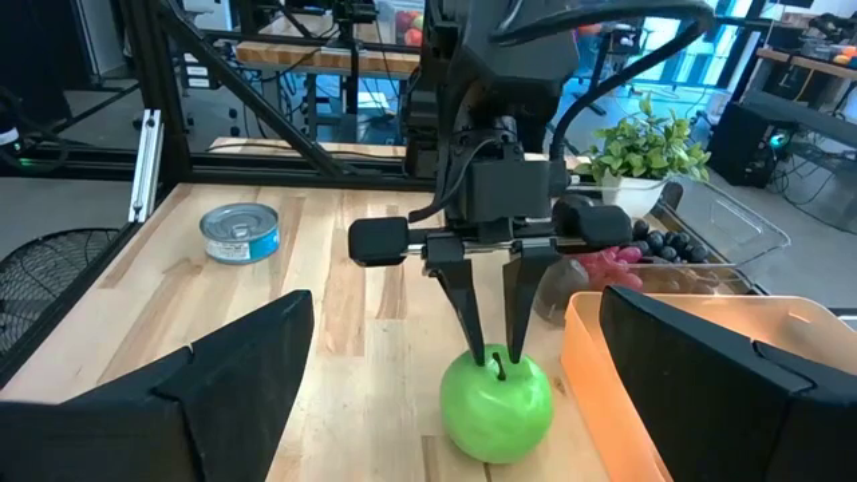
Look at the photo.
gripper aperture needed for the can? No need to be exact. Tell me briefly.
Best guess: 8 centimetres.

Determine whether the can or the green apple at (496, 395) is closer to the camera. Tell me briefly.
the green apple

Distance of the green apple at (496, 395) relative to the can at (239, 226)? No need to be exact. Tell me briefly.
My estimate is 35 centimetres.

